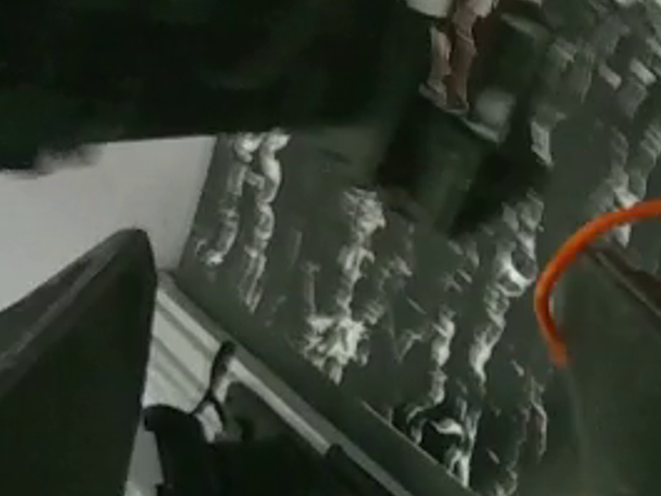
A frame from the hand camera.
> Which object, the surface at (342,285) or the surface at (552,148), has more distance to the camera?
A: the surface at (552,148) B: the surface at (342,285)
B
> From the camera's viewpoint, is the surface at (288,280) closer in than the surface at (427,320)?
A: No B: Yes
A
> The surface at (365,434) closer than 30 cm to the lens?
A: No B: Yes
A
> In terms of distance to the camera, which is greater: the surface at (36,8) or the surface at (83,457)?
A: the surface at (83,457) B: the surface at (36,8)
B
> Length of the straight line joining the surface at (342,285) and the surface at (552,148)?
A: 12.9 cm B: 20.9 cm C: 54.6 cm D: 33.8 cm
B
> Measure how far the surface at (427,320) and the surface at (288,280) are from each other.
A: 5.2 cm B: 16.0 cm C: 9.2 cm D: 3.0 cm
B
